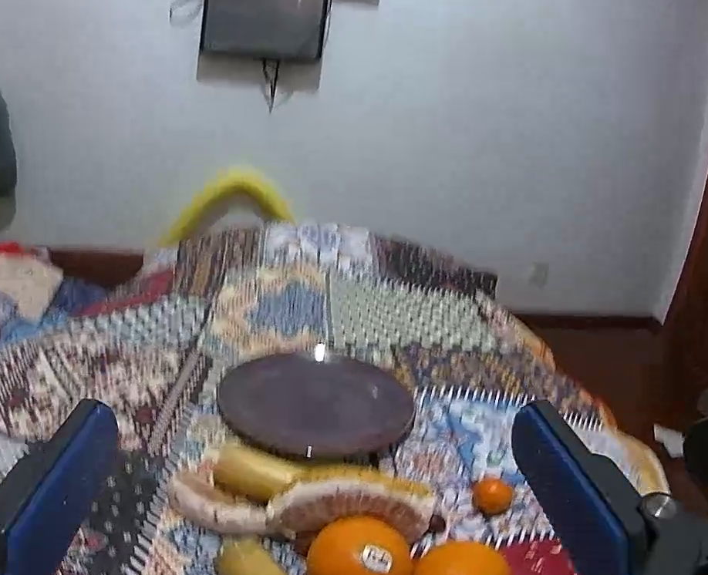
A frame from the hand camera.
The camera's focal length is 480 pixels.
Prompt: Estimate depth: the spot at pixel column 288, row 378.
Options: 0.24m | 0.34m | 0.49m | 0.16m
Response: 0.49m

Prompt: Estimate depth: the spot at pixel column 297, row 216.
Options: 0.89m | 3.14m | 5.88m | 1.67m
Response: 1.67m

Prompt: Estimate depth: the spot at pixel column 202, row 40.
Options: 1.30m | 2.76m
Response: 1.30m

Prompt: Estimate depth: the spot at pixel column 241, row 122.
Options: 2.52m | 0.89m | 1.50m | 4.23m
Response: 1.50m

Prompt: Estimate depth: the spot at pixel column 331, row 456.
Options: 0.20m | 0.10m | 0.38m | 0.72m
Response: 0.38m

Prompt: Estimate depth: the spot at pixel column 56, row 122.
Options: 1.37m | 0.82m
Response: 1.37m

Prompt: The spot at pixel column 335, row 23 is how far from the camera?
Options: 1.41m | 0.33m | 0.16m | 0.68m
Response: 1.41m

Prompt: Measure the spot at pixel column 331, row 456 to the spot at pixel column 241, row 122, straight line.
Options: 1.37m | 2.95m
Response: 1.37m

